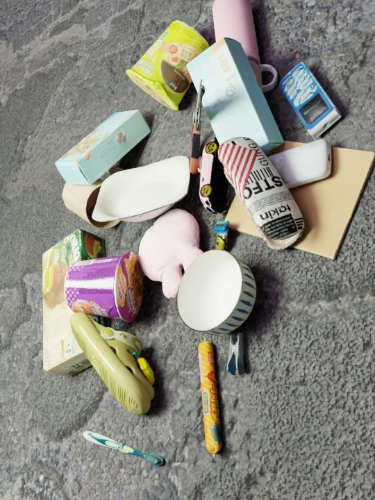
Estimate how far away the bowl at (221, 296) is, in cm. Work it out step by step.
Endpoints: (216, 249), (216, 334)
Real span ≈ 11.6 cm
Span in the image = 334 - 249 = 85 px
Focal length ≈ 640 px
Depth = focal length · real span / span in the image = 640 · 11.6 / 85 = 87.3 cm
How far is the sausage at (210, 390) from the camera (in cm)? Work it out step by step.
Endpoints: (204, 340), (214, 453)
Real span ≈ 15.5 cm
Span in the image = √((214 - 204)² + (453 - 340)²) = 113 px
Depth = focal length · real span / span in the image = 640 · 15.5 / 113 = 87.8 cm
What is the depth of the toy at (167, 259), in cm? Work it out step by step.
Endpoints: (192, 214), (151, 279)
Real span ≈ 11.9 cm
Span in the image = √((192 - 151)² + (279 - 214)²) = 77 px
Depth = focal length · real span / span in the image = 640 · 11.9 / 77 = 98.9 cm
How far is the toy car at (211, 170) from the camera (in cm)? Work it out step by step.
Endpoints: (212, 137), (214, 213)
Real span ≈ 11.6 cm
Span in the image = √((214 - 212)² + (213 - 137)²) = 76 px
Depth = focal length · real span / span in the image = 640 · 11.6 / 76 = 97.7 cm
